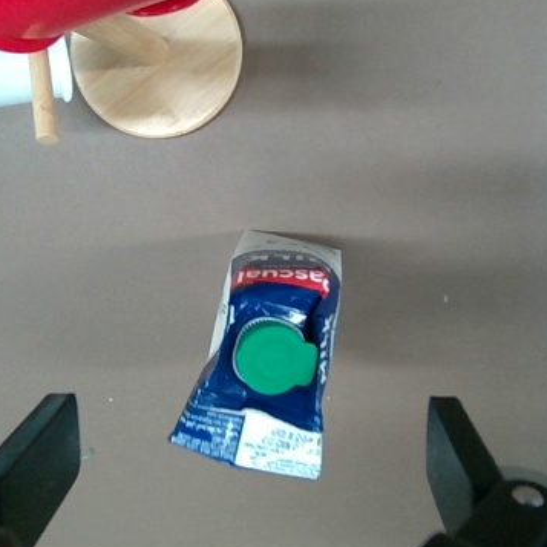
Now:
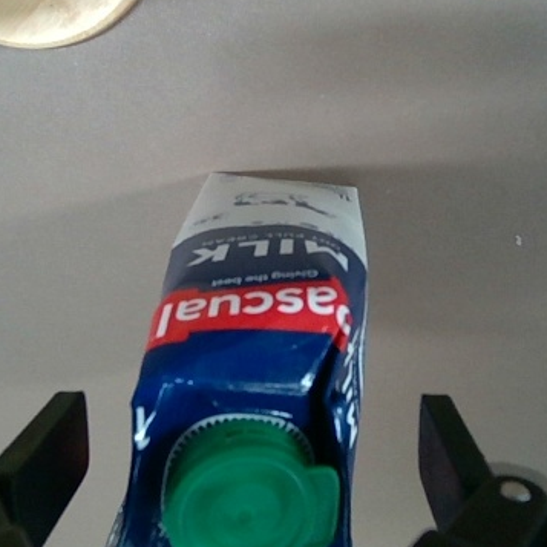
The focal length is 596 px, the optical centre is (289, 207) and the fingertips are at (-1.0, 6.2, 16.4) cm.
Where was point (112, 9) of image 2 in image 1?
[200, 120]
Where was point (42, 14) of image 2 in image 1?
[156, 117]
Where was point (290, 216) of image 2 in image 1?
[301, 249]
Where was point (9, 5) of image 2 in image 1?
[137, 109]
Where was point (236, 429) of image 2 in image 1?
[271, 322]
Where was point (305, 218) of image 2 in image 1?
[310, 252]
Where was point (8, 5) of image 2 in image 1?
[136, 109]
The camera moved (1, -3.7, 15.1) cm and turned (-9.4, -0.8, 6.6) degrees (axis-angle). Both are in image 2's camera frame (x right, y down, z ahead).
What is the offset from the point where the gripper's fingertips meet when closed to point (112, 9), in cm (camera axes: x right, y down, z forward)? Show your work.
In image 1: (200, 120)
Lens distortion: small
Without the rotation = (200, 120) rotated by (9.4, 0.8, -6.6) degrees = (190, 28)
Disparity in x = 190 - 112 = 78 px
Pixels from centre = 190 - 289 = -99 px
Depth = (focal length * move right - pixels from centre * move ahead) / disparity = (596 * 1 - (-99) * 15.1) / 78 = (596 - (-1494.9)) / 78 = 2090.9 / 78 = 26.8 cm
Right of the camera = (x - centre x) * depth / focal length = (112 - 289) * 26.8 / 596 = -8.0 cm
Down from the camera = (y - centre y) * depth / focal length = (9 - 207) * 26.8 / 596 = -8.9 cm
From the fingertips = (right, down, depth) - fingertips = (-8.0, -8.9, 26.8) - (-1.0, 6.2, 16.4) = (-7.0, -15.1, 10.4) cm
Is that point where the fingertips would close? no
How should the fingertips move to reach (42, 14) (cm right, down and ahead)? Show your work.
In image 1: (156, 117)
Lens distortion: small
Without the rotation = (156, 117) rotated by (9.4, 0.8, -6.6) degrees = (144, 30)
Disparity in x = 144 - 42 = 102 px
Pixels from centre = 144 - 289 = -145 px
Depth = (focal length * move right - pixels from centre * move ahead) / disparity = (596 * 1 - (-145) * 15.1) / 102 = (596 - (-2189.5)) / 102 = 2785.5 / 102 = 27.3 cm
Right of the camera = (x - centre x) * depth / focal length = (42 - 289) * 27.3 / 596 = -11.3 cm
Down from the camera = (y - centre y) * depth / focal length = (14 - 207) * 27.3 / 596 = -8.8 cm
From the fingertips = (right, down, depth) - fingertips = (-11.3, -8.8, 27.3) - (-1.0, 6.2, 16.4) = (-10.3, -15.0, 10.9) cm
Is that point where the fingertips would close? no
